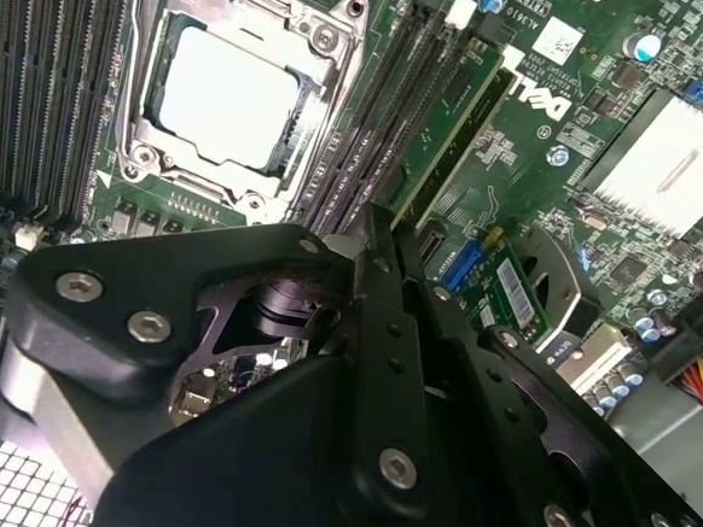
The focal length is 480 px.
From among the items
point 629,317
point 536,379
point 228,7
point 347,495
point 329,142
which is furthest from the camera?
point 629,317

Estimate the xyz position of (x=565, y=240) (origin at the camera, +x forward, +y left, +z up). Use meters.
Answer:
(0.206, -0.092, 0.010)

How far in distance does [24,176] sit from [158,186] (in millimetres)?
55

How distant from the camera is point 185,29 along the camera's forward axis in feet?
0.525

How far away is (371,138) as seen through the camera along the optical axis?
0.183m

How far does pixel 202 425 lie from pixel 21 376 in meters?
0.030

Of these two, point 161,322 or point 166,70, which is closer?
point 161,322

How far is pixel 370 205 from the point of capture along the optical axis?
0.158 m

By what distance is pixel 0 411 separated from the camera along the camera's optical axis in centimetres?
7.7

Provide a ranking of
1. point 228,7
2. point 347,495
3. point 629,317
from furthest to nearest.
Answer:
point 629,317
point 228,7
point 347,495

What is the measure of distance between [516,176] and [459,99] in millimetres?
49

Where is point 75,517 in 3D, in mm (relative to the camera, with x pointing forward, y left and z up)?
(195, 114, -106)

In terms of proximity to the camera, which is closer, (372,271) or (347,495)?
(347,495)

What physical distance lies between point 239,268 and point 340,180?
106 millimetres

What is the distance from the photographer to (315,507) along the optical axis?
0.060 metres

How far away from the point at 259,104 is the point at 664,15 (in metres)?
0.141

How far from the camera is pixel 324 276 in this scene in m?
0.117

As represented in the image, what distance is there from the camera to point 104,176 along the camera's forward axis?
0.648ft

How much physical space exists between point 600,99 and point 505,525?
160 mm

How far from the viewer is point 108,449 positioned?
6.2 cm

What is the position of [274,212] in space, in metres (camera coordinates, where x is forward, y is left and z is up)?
(0.201, 0.032, 0.021)

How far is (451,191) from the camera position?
0.642ft

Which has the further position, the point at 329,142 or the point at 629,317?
the point at 629,317
